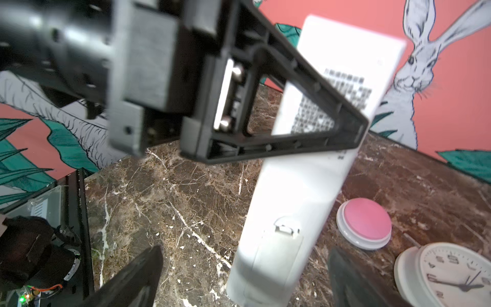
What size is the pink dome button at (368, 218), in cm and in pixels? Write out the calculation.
Physical size ≈ 8.4 cm
Endpoints: (347, 240), (381, 206)
Size in the image = √((381 - 347)² + (240 - 206)²) = 48 px
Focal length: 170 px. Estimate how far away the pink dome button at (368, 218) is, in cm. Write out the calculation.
Depth = focal length × physical size / size in the image = 170 × 8.4 / 48 = 29.8 cm
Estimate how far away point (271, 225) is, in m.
0.109
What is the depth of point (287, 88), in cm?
9.1
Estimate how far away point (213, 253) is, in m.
0.336
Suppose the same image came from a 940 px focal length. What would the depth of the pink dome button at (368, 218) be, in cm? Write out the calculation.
Depth = focal length × physical size / size in the image = 940 × 8.4 / 48 = 164.5 cm
